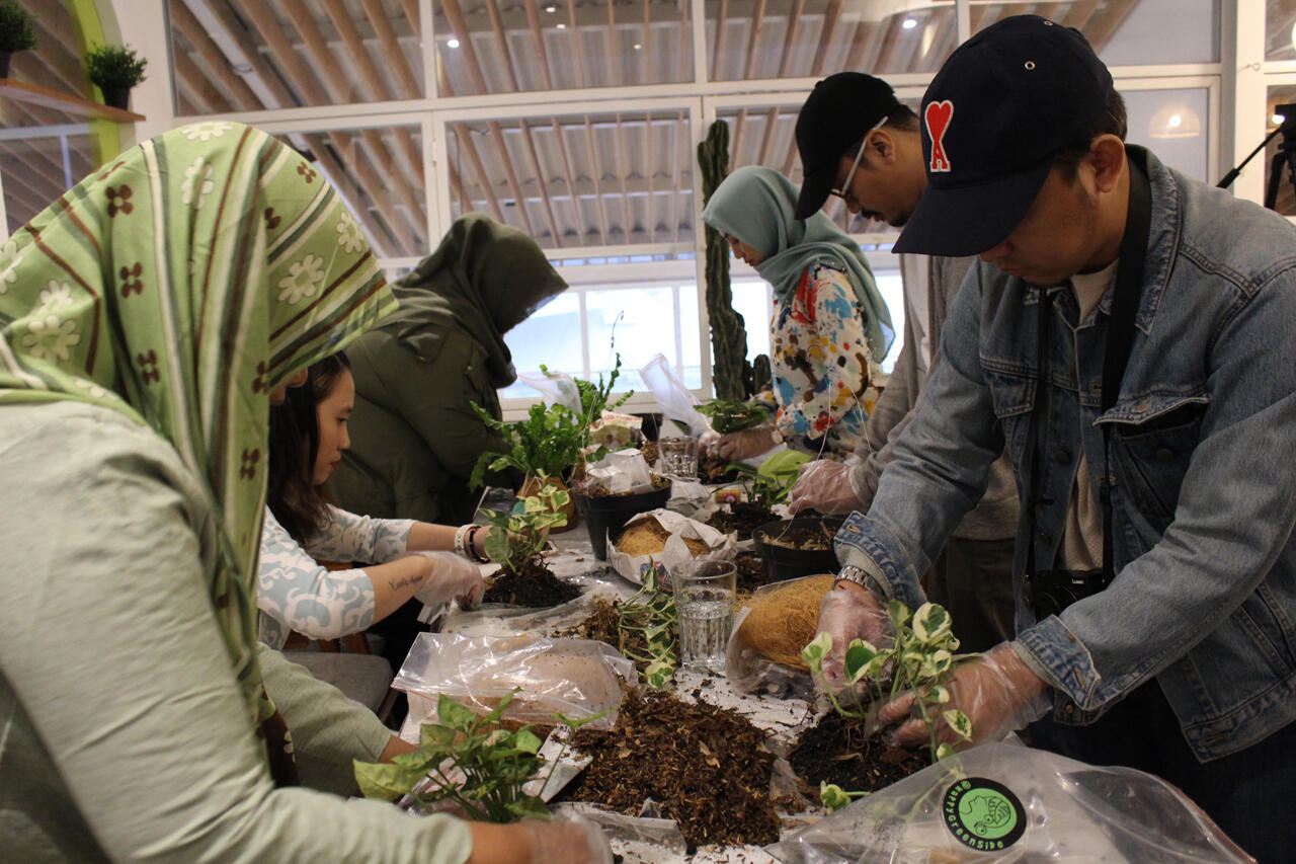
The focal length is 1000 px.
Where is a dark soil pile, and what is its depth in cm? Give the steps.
Position in the image: (681, 771)
Opposite edges: (575, 734), (773, 802)
Apparent size = √((773 − 575)² + (802 − 734)²) = 209 px
Real size ≈ 17.2 cm
Depth = focal length × real size ÷ apparent size = 1000 × 17.2 ÷ 209 = 82.3 cm
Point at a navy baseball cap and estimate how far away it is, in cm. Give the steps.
Position in the image: (1000, 130)
Opposite edges: (925, 252), (1063, 28)
Apparent size = √((1063 − 925)² + (252 − 28)²) = 263 px
Real size ≈ 21.1 cm
Depth = focal length × real size ÷ apparent size = 1000 × 21.1 ÷ 263 = 80.2 cm
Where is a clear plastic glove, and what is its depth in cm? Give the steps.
Position in the image: (977, 699)
Opposite edges: (879, 724), (1045, 682)
Apparent size = √((1045 − 879)² + (724 − 682)²) = 171 px
Real size ≈ 14.2 cm
Depth = focal length × real size ÷ apparent size = 1000 × 14.2 ÷ 171 = 83.0 cm
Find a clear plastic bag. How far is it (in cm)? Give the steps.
Position in the image: (516, 670)
Opposite edges: (399, 673), (635, 680)
Apparent size = √((635 − 399)² + (680 − 673)²) = 236 px
Real size ≈ 22.9 cm
Depth = focal length × real size ÷ apparent size = 1000 × 22.9 ÷ 236 = 97.0 cm
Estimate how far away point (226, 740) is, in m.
0.533
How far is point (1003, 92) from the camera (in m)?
0.788
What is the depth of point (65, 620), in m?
0.500
